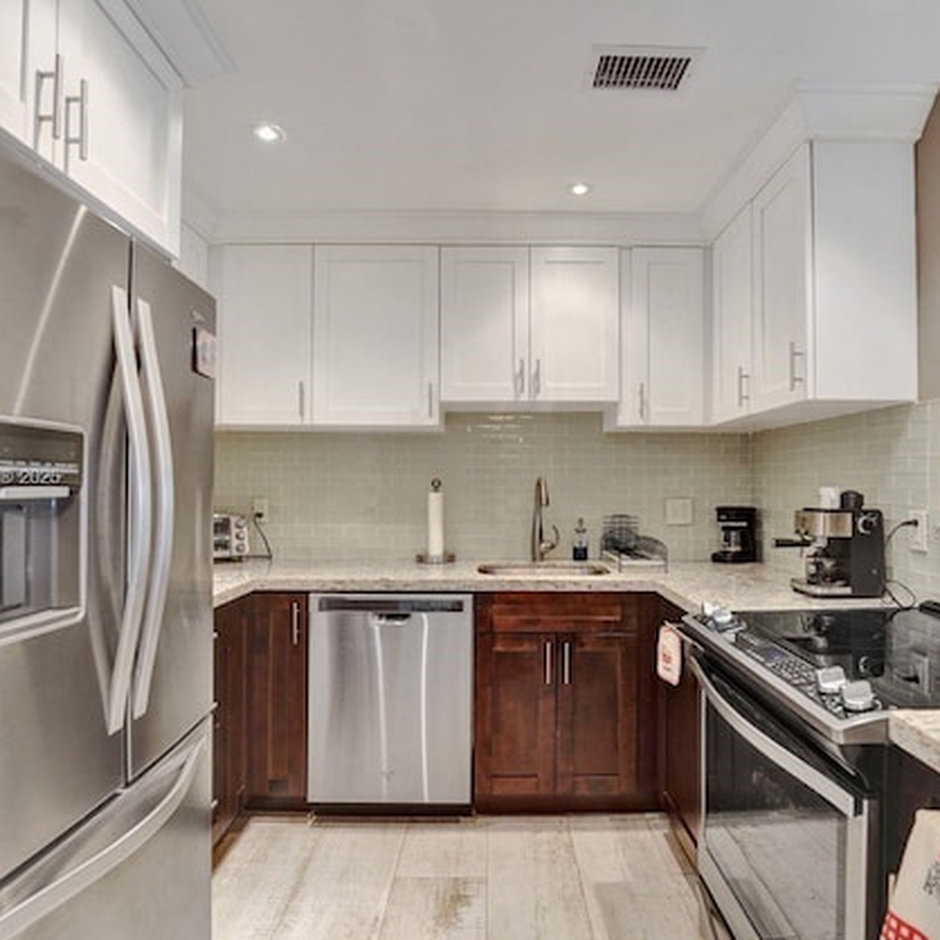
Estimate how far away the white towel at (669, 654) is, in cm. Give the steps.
Edge pixels: (669, 624), (668, 684)
True size: about 18.5 cm
Apparent size = sqrt((669 - 668)^2 + (684 - 624)^2) = 60 px
Focal length: about 680 px
Distance = focal length * true size / apparent size = 680 * 18.5 / 60 = 209.7 cm
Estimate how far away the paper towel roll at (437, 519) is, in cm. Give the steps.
Edge pixels: (436, 477), (435, 563)
True size: about 38.1 cm
Apparent size = sqrt((436 - 435)^2 + (563 - 477)^2) = 86 px
Distance = focal length * true size / apparent size = 680 * 38.1 / 86 = 301.3 cm
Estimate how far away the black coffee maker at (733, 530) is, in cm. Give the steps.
Edge pixels: (736, 505), (736, 564)
True size: about 26.6 cm
Apparent size = 564 - 505 = 59 px
Distance = focal length * true size / apparent size = 680 * 26.6 / 59 = 306.6 cm
